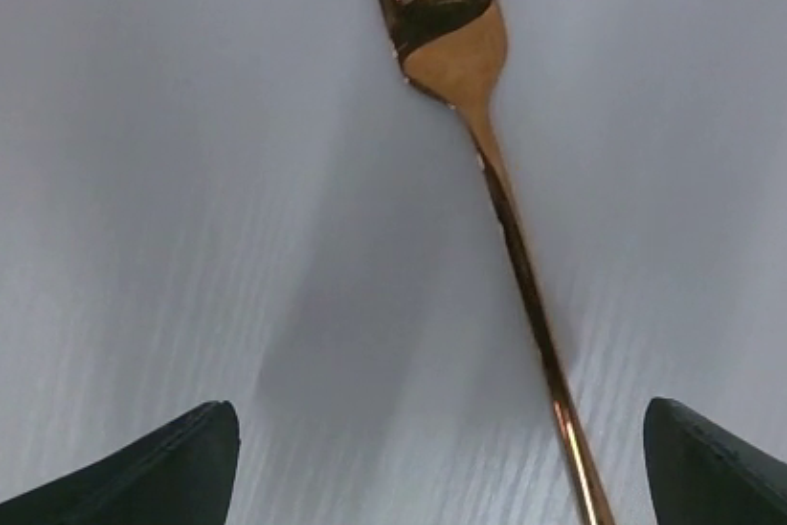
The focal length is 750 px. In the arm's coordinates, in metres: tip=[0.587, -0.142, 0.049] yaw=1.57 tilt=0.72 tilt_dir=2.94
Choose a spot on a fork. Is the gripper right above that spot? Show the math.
Fork: pixel (443, 18)
Going straight down, the gripper lands at: (424, 397)
Error right in the picture ~ 0.003 m
Error up in the picture ~ 0.079 m
Picture right, in the arm's axes = (cos(yaw), sin(yaw)) = (cos(1.57), sin(1.57)) = (0.001, 1.000)
Picture up, in the arm's axes = (-sin(yaw), cos(yaw)) = (-1.000, 0.001)
Move = error right * picture right + error up * picture up = 0.003 * (0.001, 1.000) + 0.079 * (-1.000, 0.001) = (-0.079, 0.003) m
Goal = tip + move = (0.587, -0.142) + (-0.079, 0.003) = (0.508, -0.139) m
Length of the move = sqrt((-0.079)**2 + 0.003**2) = 0.079 m
Lined up (within 0.02 m)? 0.079 >= 0.02, so no
